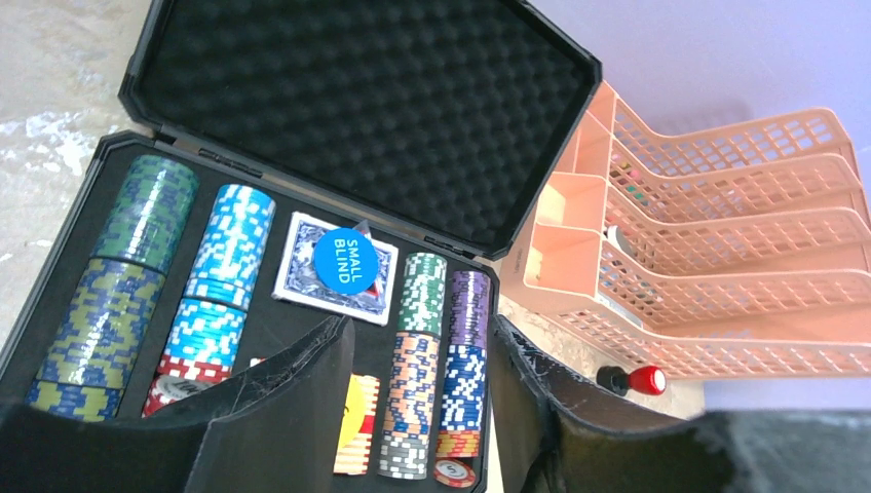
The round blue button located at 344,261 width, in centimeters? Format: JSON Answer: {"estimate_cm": 4.9}
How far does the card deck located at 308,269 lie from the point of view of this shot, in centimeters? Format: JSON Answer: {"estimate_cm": 31.2}
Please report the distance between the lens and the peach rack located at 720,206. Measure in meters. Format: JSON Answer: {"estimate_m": 0.624}
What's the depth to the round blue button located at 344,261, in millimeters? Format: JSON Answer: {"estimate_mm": 318}
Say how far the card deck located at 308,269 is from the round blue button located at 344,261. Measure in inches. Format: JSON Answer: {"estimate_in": 1.0}
